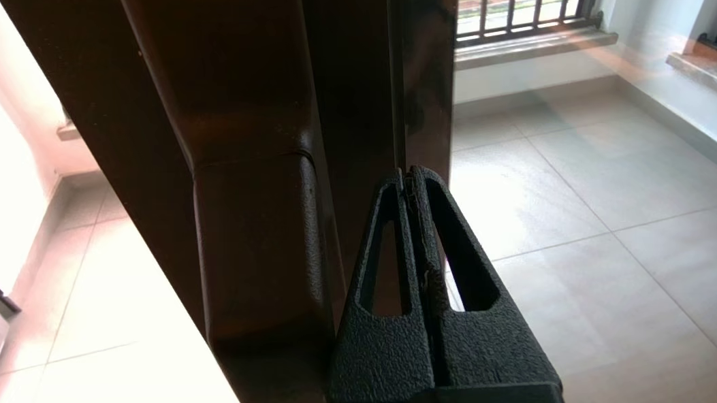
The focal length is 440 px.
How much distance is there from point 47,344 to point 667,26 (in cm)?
255.2

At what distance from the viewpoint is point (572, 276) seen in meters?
1.331

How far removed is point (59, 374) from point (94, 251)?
1.358 feet

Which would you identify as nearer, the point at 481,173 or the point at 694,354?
the point at 694,354

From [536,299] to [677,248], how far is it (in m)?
0.542

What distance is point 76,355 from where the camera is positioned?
1192mm

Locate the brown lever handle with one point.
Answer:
(253, 248)

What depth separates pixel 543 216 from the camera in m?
1.504

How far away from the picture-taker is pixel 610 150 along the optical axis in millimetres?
1726

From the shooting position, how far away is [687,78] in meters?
1.776

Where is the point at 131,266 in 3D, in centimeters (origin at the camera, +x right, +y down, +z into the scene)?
(-71.9, 20.5, 139.4)

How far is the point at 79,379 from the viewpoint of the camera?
1.148m

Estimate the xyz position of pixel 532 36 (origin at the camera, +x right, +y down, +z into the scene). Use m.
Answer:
(0.805, -0.767, 1.987)

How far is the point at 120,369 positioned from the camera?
1161 mm

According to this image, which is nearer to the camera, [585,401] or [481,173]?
[585,401]

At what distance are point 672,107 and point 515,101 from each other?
68.5 cm

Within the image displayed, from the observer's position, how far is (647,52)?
1.937m
